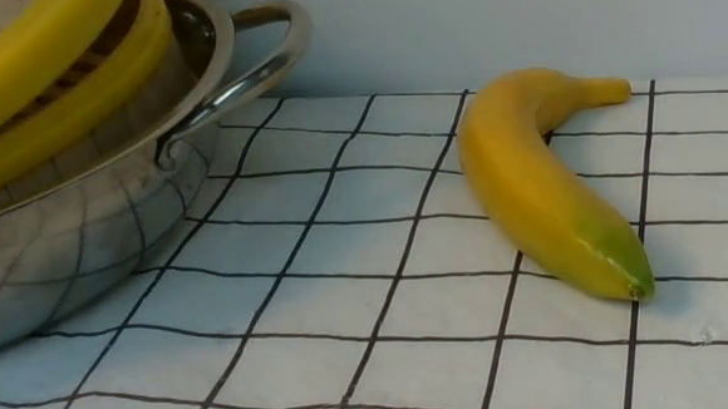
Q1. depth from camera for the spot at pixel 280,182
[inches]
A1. Looks like 21.5 inches.

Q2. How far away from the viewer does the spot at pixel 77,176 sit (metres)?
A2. It's roughly 0.420 metres from the lens.

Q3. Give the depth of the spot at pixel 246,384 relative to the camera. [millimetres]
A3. I'd say 418 millimetres.

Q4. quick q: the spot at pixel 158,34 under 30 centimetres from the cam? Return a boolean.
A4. False

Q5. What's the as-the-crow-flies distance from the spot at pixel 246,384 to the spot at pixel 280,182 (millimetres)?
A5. It's about 149 millimetres.

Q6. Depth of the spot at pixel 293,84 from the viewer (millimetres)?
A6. I'd say 622 millimetres.

